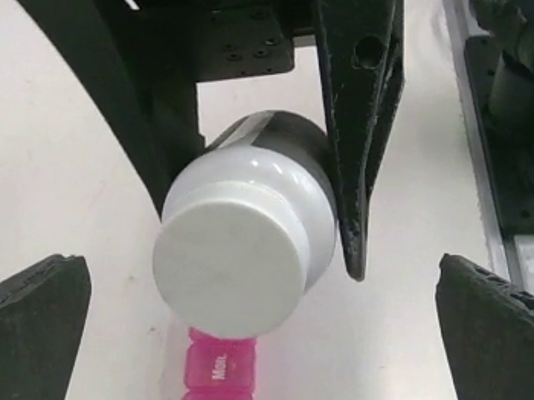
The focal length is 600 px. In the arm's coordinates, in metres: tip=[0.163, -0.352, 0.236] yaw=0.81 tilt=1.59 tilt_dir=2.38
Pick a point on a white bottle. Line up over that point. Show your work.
White bottle: at (246, 238)
Going straight down, the gripper lands at: (258, 270)
Gap right in the image ≈ -0.002 m
Gap up in the image ≈ 0.004 m
Image right, in the arm's axes = (cos(yaw), sin(yaw)) = (cos(0.81), sin(0.81)) = (0.689, 0.724)
Image up, in the arm's axes = (-sin(yaw), cos(yaw)) = (-0.724, 0.689)
Move = gap right · image right + gap up · image up = -0.002 · (0.689, 0.724) + 0.004 · (-0.724, 0.689) = (-0.004, 0.001) m
Target = tip + move = (0.163, -0.352) + (-0.004, 0.001) = (0.159, -0.351) m
Length of the move = √((-0.004)² + 0.001²) = 0.004 m
Already lined up (within 0.02 m)? 0.004 < 0.02, so yes
